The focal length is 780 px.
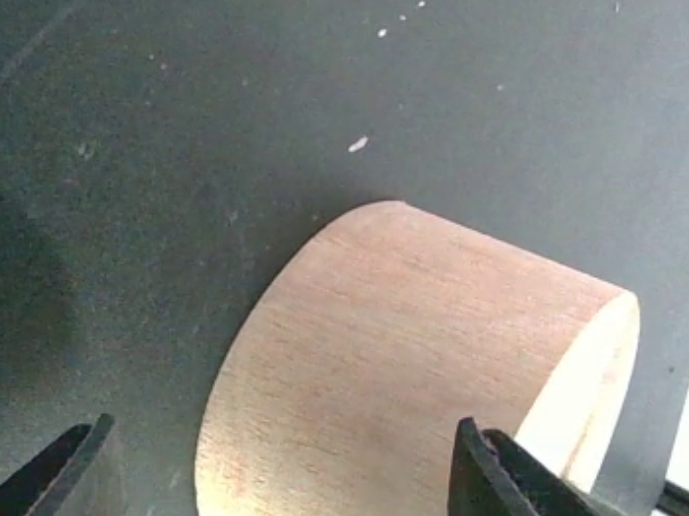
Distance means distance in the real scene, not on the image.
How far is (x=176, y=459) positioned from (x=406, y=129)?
7.7 centimetres

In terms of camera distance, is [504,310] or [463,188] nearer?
[504,310]

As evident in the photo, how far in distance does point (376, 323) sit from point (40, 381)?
5.3 centimetres

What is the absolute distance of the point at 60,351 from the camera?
0.336ft

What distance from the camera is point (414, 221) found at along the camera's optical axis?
150 millimetres

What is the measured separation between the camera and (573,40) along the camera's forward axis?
214 mm

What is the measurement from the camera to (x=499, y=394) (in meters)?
0.118

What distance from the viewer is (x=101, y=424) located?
9.0cm

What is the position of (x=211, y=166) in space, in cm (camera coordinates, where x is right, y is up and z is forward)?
(-2.0, 1.4, 11.3)

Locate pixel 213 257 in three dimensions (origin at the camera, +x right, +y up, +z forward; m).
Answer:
(-0.021, 0.000, 0.122)

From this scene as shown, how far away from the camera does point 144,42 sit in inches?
3.74

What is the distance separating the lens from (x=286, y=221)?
134mm

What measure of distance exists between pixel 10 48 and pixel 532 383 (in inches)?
3.33

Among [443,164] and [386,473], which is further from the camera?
[443,164]

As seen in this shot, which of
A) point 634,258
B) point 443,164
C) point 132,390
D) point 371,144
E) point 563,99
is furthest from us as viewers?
point 634,258

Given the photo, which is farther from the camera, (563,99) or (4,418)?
(563,99)

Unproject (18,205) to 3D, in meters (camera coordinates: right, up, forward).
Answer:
(-0.039, 0.006, 0.089)

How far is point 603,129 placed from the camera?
0.263m

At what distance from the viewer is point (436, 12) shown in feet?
0.492

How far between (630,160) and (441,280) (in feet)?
0.667

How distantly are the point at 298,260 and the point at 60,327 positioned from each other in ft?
0.159

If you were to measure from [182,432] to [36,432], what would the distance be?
0.031 meters

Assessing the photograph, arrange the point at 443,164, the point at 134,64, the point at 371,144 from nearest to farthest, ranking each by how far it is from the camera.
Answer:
the point at 134,64 < the point at 371,144 < the point at 443,164
